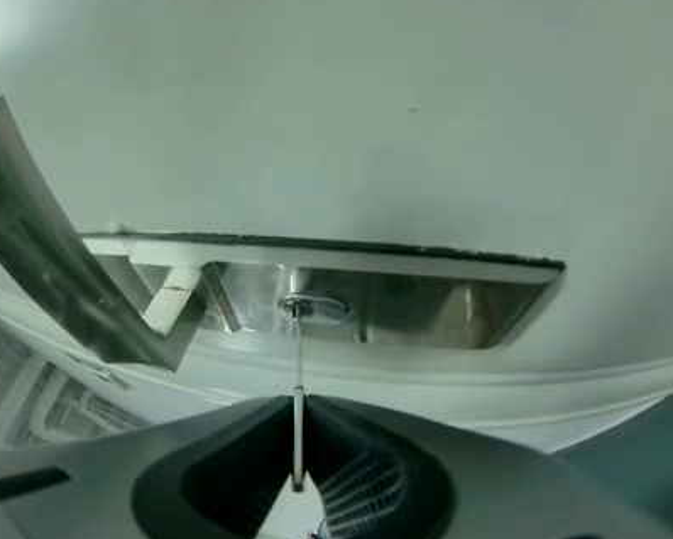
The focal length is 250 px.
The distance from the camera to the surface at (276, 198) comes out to 3.7 inches.
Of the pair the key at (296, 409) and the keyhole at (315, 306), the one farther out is the keyhole.
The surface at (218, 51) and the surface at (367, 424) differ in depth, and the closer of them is the surface at (218, 51).
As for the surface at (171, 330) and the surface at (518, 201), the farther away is the surface at (171, 330).
